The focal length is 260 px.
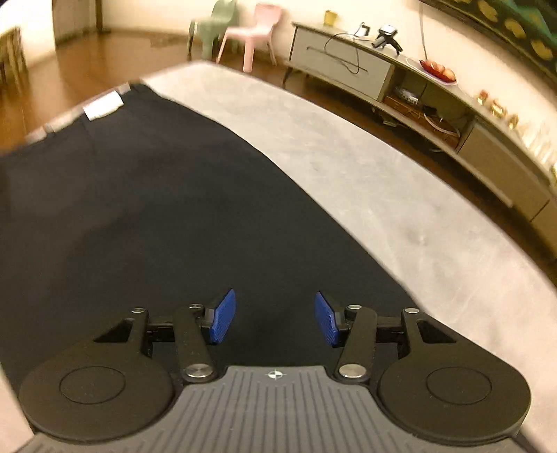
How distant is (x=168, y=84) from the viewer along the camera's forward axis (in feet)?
1.27

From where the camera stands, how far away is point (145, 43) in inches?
76.88

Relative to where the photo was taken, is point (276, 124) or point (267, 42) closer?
point (276, 124)

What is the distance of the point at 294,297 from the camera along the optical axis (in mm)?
186

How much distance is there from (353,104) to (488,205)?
0.98 metres

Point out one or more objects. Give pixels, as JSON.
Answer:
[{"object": "trousers", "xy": [156, 208]}, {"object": "tag", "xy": [103, 106]}]

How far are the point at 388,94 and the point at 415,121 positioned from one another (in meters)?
0.20

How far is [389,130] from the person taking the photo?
4.237 feet

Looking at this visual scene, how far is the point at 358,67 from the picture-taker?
1076 mm

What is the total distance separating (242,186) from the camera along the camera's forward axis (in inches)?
9.07

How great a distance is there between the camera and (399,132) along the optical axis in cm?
129.7

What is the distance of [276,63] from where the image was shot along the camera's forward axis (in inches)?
66.69

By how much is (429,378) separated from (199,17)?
110.38 inches

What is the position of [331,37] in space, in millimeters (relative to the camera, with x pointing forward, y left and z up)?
(1051, -304, 1028)

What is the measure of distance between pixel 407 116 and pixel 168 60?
178.5 cm

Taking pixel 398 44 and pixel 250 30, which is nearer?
pixel 398 44

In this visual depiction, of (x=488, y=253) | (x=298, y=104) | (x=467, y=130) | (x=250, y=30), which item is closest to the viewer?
(x=488, y=253)

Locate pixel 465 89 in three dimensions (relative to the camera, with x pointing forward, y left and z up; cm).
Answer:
(99.9, -107.2, 81.8)
